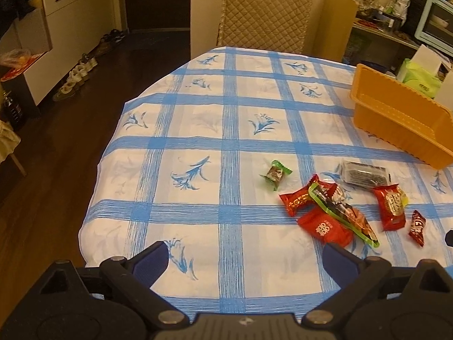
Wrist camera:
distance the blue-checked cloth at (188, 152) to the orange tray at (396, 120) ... 35.3cm.
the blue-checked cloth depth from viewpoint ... 36.5cm.
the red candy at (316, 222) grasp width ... 3.1cm.
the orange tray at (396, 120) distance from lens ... 37.6cm.
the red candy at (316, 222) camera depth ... 29.2cm.
